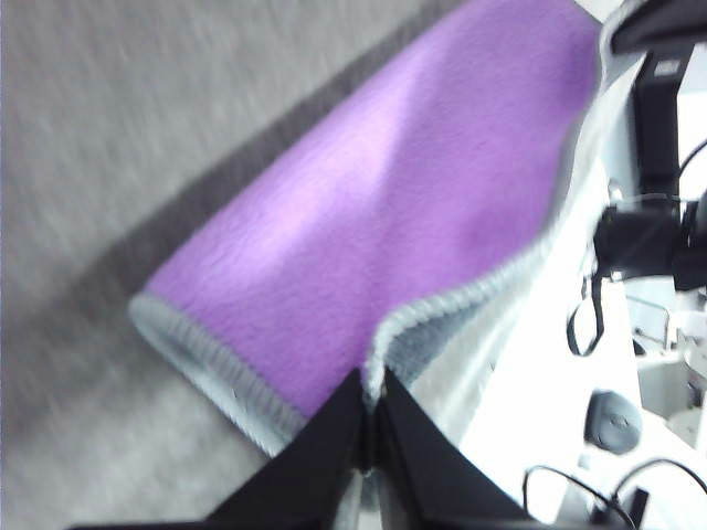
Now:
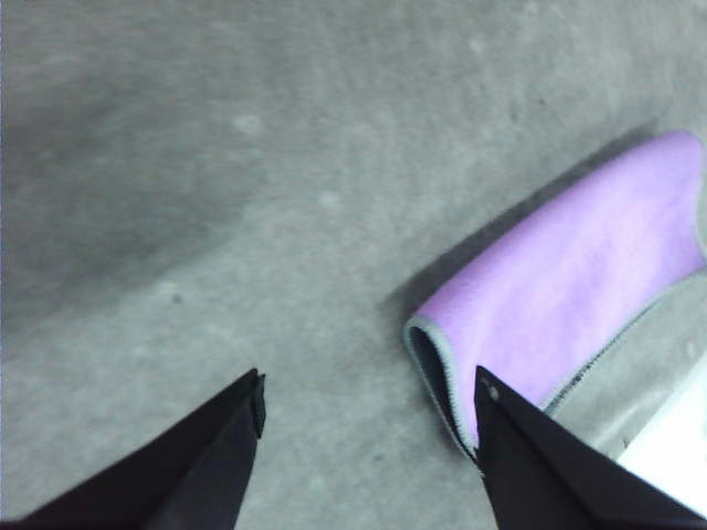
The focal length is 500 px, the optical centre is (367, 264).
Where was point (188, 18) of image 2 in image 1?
out of view
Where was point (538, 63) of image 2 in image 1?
out of view
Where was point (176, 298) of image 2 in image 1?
out of view
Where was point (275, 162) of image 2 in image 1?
out of view
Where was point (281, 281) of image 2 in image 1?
out of view
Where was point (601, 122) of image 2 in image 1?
out of view
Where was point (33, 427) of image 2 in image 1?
out of view
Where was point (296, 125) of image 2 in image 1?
out of view
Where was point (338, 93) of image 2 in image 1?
out of view
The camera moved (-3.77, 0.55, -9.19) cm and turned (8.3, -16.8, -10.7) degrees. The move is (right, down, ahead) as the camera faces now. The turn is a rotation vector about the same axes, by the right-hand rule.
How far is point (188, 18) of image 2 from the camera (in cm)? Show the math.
Match in image 1: out of view, so can't triangulate
Estimated depth ≈ 17.7 cm
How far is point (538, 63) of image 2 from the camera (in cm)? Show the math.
Match in image 1: out of view, so can't triangulate
Estimated depth ≈ 28.0 cm
